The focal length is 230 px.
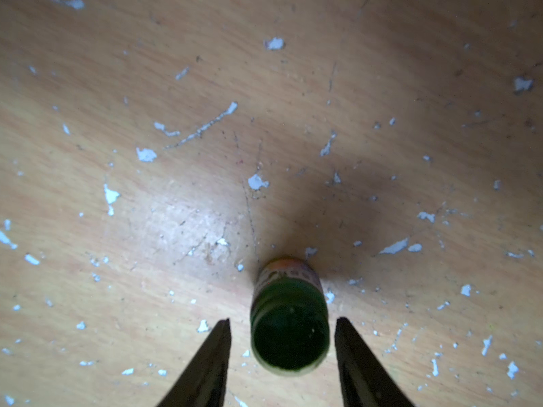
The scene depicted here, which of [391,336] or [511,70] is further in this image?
[391,336]

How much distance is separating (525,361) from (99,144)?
9.60 inches

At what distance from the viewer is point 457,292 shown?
0.378 ft

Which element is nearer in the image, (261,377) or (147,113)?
(147,113)

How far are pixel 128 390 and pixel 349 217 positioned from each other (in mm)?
155

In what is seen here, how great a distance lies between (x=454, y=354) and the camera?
0.409 ft

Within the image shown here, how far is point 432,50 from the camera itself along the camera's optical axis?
0.089 m

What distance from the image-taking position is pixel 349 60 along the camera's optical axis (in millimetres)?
90

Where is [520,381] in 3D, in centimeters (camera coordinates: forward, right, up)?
(12.9, 14.4, -9.7)

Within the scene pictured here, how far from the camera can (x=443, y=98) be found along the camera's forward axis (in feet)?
0.305

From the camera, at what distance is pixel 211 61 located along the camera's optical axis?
92 millimetres

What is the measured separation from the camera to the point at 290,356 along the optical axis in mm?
89

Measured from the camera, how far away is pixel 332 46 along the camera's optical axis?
8.9cm

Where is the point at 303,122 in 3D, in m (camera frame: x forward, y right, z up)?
(0.096, 0.014, 0.032)

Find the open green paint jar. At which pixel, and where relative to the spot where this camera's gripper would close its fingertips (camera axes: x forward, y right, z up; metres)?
(289, 338), offset (-0.006, 0.004, 0.001)

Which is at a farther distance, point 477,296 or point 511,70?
point 477,296

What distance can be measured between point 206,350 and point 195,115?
84mm

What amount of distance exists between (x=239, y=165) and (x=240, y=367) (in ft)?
0.346
